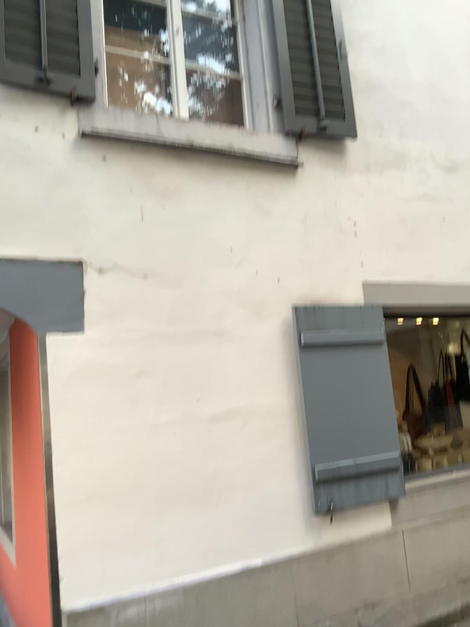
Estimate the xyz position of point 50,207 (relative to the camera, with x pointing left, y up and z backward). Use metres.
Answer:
(0.95, 0.54, -2.89)

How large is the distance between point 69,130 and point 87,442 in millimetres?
1627

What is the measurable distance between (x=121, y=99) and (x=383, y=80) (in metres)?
1.98

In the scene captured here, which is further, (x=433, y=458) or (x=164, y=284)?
(x=433, y=458)

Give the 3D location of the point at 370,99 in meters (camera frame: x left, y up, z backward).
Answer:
(-0.99, 1.57, -4.13)

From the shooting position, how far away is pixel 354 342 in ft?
11.6

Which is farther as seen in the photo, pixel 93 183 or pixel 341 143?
pixel 341 143

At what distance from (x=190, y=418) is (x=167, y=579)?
80 centimetres

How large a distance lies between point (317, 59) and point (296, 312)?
1801mm

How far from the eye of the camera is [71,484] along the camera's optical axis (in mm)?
2688

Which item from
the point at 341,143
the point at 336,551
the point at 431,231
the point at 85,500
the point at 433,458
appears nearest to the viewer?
the point at 85,500

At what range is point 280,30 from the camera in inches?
147

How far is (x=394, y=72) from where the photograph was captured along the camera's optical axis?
14.1ft

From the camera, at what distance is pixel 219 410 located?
3128mm

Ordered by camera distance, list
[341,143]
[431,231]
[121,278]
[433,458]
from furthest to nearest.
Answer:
[433,458]
[431,231]
[341,143]
[121,278]

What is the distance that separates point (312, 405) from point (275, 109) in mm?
1916

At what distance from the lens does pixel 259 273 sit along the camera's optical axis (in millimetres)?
3396

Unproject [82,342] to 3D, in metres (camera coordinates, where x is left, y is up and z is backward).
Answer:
(0.77, -0.15, -2.85)

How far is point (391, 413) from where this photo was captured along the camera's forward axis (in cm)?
359

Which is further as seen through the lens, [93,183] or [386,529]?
[386,529]

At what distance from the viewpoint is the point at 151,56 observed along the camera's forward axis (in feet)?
12.0

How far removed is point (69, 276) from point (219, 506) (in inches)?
57.0

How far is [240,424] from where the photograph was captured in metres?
3.17
